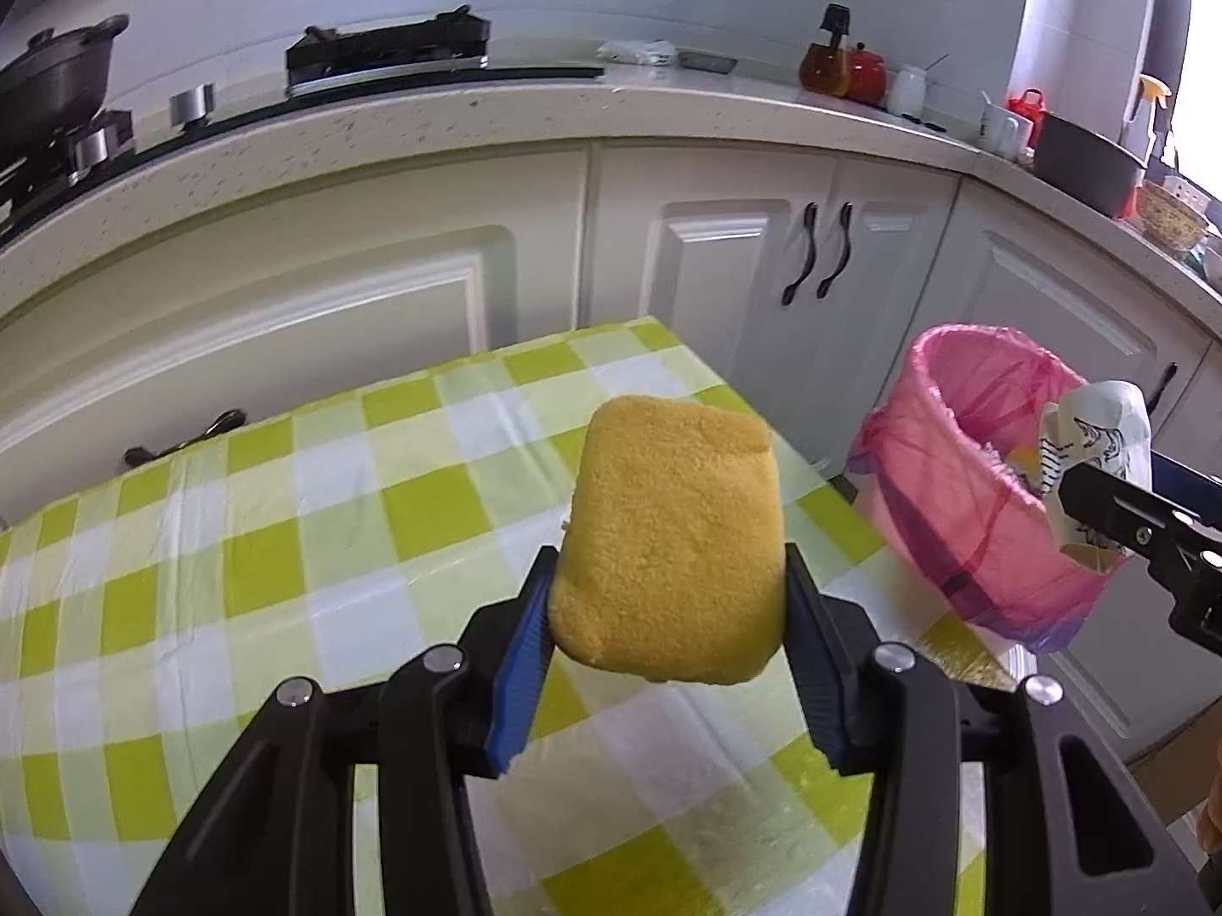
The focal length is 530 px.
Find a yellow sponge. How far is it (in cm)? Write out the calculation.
Position in the image: (673, 539)
Edges: (569, 518), (784, 565)
Apparent span = √((784 - 569)² + (565 - 518)²) = 220 px
Physical span ≈ 4.8 cm
Depth = focal length × physical span / apparent span = 530 × 4.8 / 220 = 11.6 cm
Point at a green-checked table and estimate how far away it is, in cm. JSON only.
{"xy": [247, 552], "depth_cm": 22.5}
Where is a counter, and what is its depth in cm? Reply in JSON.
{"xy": [588, 118], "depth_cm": 31.0}
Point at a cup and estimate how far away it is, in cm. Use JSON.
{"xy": [1098, 441], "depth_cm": 14.1}
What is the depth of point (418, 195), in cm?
30.2
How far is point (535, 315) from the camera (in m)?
0.428
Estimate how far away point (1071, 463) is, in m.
0.150
